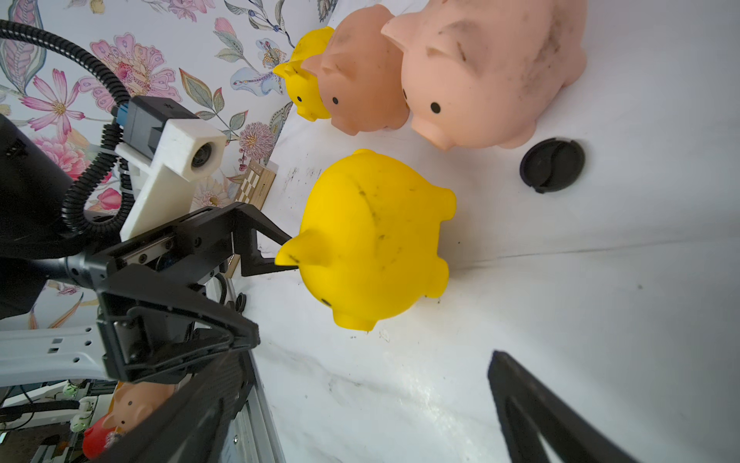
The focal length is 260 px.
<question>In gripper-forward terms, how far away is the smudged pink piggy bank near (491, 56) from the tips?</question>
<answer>Looks like 9.9cm.</answer>
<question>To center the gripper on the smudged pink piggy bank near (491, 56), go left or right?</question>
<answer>Looks like right.</answer>
